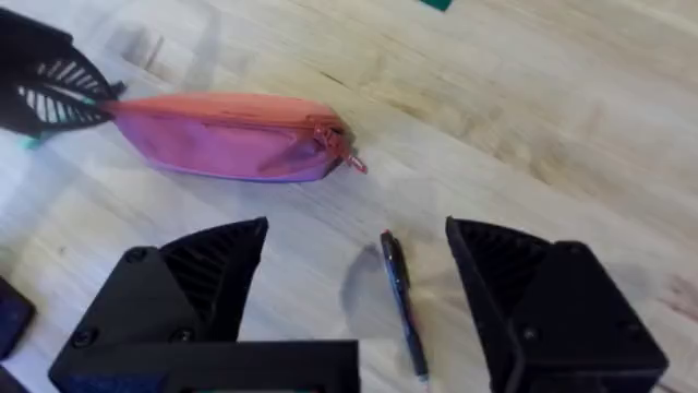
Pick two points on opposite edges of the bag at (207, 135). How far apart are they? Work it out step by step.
Real size ≈ 21.9 cm
Endpoints: (122, 132), (347, 140)
Size in pixels = √((347 - 122)² + (140 - 132)²) = 225 px
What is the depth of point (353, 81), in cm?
41.4
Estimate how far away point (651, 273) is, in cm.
33.3
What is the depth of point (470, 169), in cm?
37.6
